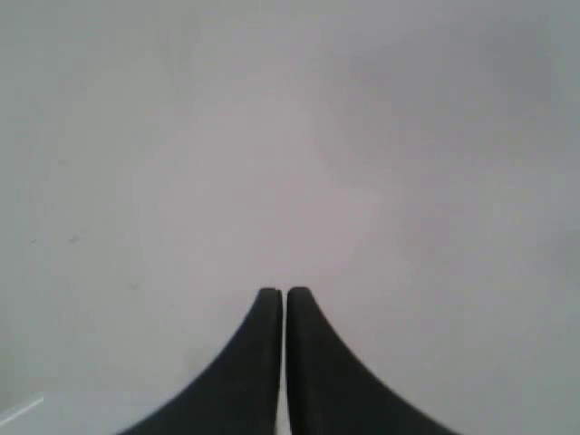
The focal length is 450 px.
Prompt: I'd like the distance from the camera to the surface at (x=155, y=288). Answer in millimetres. Just the number.
Response: 692

Prompt: The surface at (x=211, y=269) is how far from the camera, in millimetres? Just the number.
Response: 666

Prompt: Estimate the distance from the camera to the surface at (x=398, y=237). Answer in millimetres. Just the number.
Response: 590

Prompt: What's the distance from my viewpoint to the surface at (x=151, y=205), in millimetres? Just the number.
Response: 681

